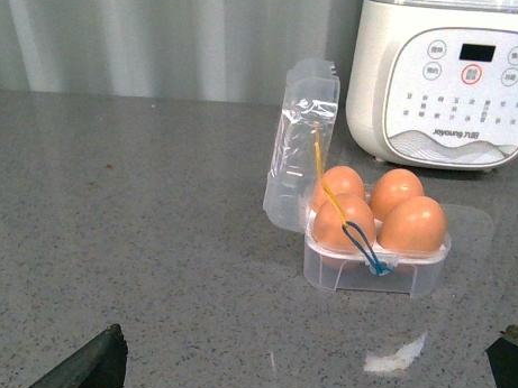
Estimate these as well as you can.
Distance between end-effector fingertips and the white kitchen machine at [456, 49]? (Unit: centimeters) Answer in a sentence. The gap between the jaw tips and the white kitchen machine is about 41.5 cm.
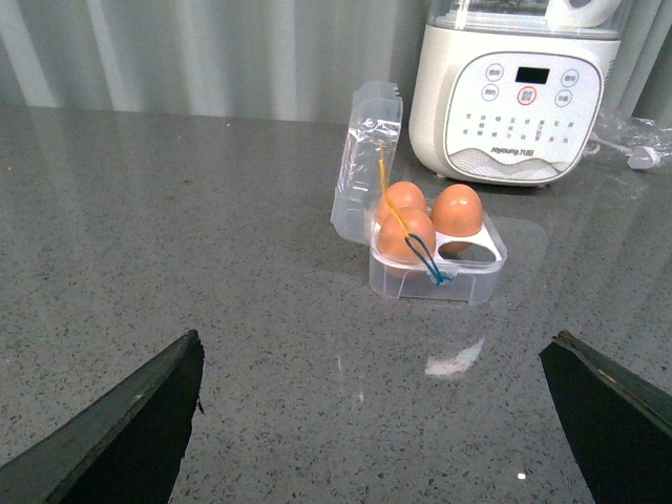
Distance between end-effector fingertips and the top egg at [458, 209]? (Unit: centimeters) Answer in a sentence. The gap between the jaw tips and the top egg at [458, 209] is about 25.5 cm.
